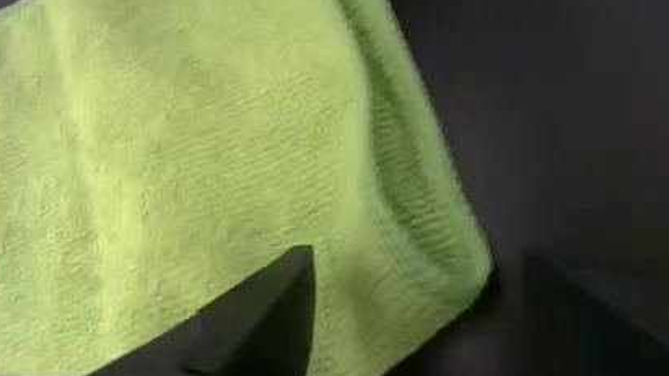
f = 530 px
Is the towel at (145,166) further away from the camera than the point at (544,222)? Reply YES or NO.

YES

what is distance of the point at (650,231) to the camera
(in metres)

0.097 m

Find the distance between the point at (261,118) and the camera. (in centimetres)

12.6 cm

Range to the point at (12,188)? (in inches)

5.9 in

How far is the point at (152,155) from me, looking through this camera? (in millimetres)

133 mm

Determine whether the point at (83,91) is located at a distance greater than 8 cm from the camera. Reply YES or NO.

YES

